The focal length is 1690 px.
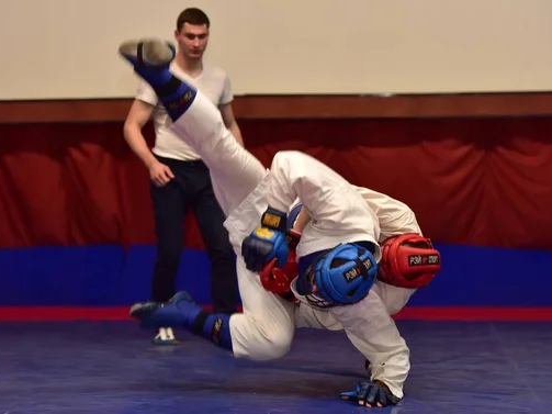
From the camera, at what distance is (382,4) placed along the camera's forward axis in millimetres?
10117

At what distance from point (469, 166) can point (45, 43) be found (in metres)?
2.72

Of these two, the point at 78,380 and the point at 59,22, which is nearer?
the point at 78,380

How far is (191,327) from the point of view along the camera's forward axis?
676 centimetres

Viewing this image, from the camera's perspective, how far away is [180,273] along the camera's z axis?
1061 centimetres

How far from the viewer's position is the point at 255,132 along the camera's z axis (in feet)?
34.1

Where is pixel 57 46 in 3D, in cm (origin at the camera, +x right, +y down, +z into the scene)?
(-135, -99, 1043)

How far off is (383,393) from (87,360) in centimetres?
202

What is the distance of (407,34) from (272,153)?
3.62 feet

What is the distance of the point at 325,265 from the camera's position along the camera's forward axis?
608 cm

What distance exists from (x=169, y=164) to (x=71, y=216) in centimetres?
207

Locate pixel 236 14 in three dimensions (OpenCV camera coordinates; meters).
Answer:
(-0.24, -1.17, 10.24)

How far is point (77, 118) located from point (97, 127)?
0.29 metres

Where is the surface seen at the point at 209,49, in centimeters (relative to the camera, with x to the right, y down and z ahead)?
(-41, -95, 1025)

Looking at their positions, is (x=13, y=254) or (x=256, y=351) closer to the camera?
(x=256, y=351)

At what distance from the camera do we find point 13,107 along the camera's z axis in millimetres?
10334

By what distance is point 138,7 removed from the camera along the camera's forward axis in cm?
1034

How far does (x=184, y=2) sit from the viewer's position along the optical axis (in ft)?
33.8

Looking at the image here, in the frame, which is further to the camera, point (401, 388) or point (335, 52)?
point (335, 52)

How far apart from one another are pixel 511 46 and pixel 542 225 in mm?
1087

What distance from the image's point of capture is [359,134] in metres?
10.3
